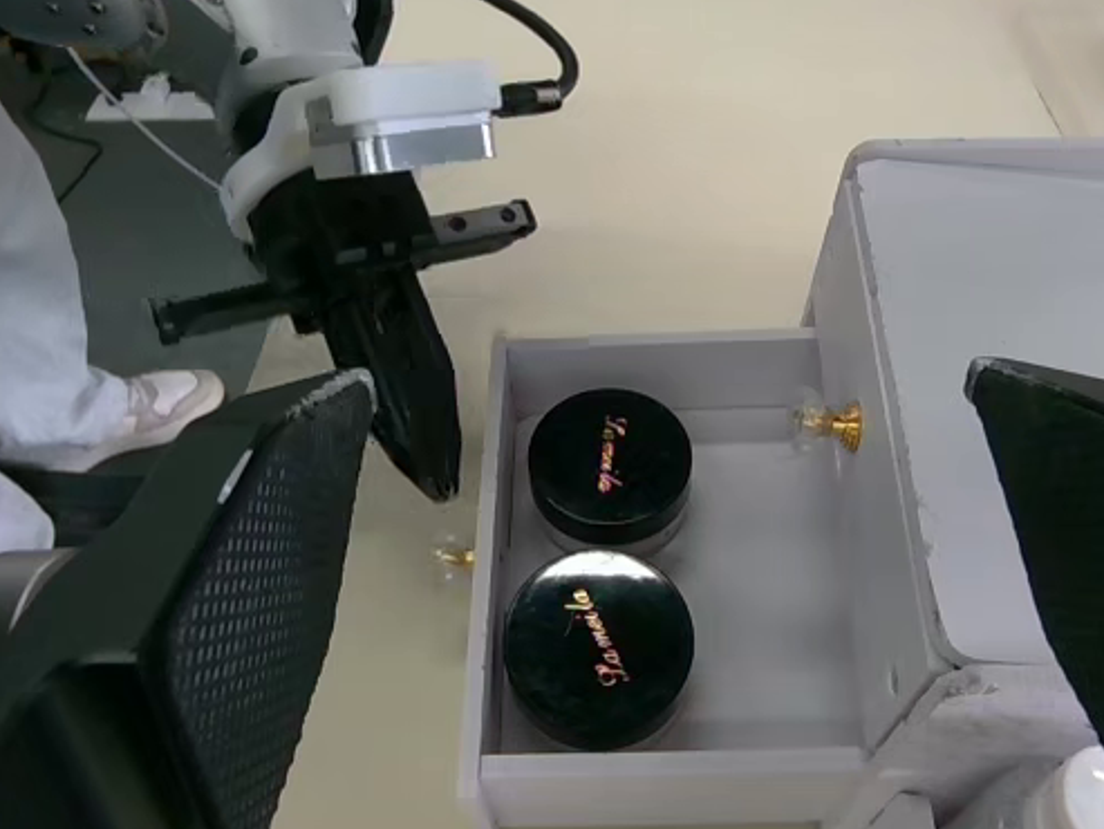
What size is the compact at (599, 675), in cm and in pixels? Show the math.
Actual span ≈ 5.3 cm
Edges: (599, 552), (599, 749)
Span in the image = 749 − 552 = 197 px
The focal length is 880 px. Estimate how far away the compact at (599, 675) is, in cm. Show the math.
Distance = focal length × actual span / span in the image = 880 × 5.3 / 197 = 23.7 cm
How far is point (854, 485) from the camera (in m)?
0.232
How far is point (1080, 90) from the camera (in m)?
0.520
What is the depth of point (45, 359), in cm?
101.4
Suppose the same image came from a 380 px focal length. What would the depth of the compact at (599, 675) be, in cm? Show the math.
Distance = focal length × actual span / span in the image = 380 × 5.3 / 197 = 10.2 cm
